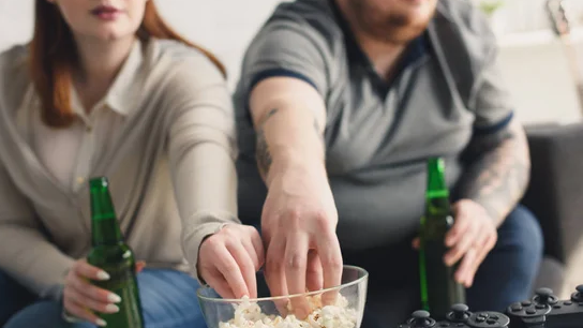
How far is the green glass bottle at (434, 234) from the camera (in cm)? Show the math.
Endpoints: (428, 160), (448, 313)
True size ≈ 26.7 cm
Size in the image = √((448 − 428)² + (313 − 160)²) = 154 px
Focal length ≈ 730 px
Distance from the camera = focal length × true size / size in the image = 730 × 26.7 / 154 = 126.6 cm
